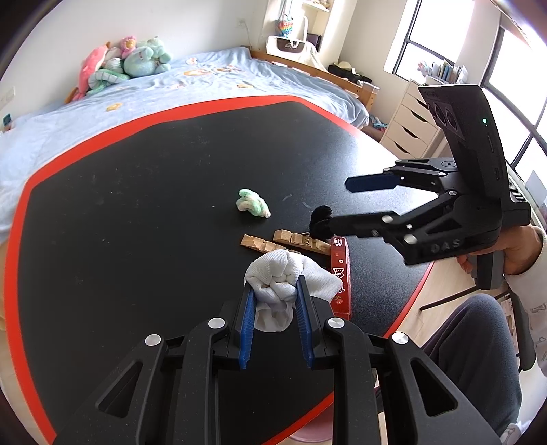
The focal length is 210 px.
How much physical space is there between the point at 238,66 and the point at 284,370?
140.3 centimetres

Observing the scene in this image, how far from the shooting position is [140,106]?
1.603 ft

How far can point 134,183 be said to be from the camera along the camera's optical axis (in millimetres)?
214

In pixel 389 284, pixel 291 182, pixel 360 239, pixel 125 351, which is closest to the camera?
pixel 125 351

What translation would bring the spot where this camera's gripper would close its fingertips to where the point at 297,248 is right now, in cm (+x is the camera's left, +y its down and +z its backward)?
(-2.1, -1.9, -7.1)

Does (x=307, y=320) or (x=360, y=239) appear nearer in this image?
(x=307, y=320)

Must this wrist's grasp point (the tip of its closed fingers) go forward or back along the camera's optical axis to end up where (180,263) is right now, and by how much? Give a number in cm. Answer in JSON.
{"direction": "forward", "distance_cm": 4.0}

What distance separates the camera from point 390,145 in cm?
131.5

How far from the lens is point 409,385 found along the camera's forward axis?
0.137ft

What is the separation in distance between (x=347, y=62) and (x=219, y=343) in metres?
2.412

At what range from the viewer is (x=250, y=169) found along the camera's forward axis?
0.263 meters

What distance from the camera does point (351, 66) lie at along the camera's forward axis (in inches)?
61.92

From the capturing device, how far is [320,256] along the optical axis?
0.664ft

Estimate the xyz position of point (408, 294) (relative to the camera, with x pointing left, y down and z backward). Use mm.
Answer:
(-146, 69, -192)

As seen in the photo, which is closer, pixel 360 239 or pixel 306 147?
pixel 360 239

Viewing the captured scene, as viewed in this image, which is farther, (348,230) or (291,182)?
(291,182)

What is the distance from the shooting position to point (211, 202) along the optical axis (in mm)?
218

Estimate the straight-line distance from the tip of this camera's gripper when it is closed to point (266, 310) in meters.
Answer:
0.018

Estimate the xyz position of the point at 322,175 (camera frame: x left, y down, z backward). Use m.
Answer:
(-0.066, -0.080, -0.285)

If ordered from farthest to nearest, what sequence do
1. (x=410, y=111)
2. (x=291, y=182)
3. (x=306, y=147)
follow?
(x=410, y=111) → (x=306, y=147) → (x=291, y=182)

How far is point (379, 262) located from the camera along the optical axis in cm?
21.2

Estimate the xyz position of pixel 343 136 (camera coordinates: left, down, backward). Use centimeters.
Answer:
(-13.6, -19.3, -38.2)

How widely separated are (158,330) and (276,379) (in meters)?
0.098

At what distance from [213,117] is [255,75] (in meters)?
0.809

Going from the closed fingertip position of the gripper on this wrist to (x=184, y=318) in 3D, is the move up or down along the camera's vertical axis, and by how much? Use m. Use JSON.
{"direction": "down", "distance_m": 0.033}

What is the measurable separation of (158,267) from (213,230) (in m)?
0.064

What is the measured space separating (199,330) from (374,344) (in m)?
0.071
